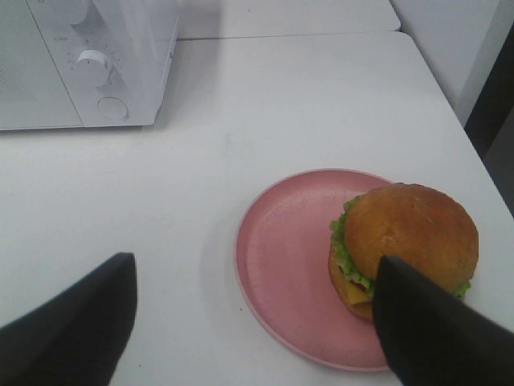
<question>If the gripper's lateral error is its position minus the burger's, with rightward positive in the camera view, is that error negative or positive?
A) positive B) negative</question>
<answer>B) negative</answer>
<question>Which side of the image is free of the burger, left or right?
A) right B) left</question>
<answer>B) left</answer>
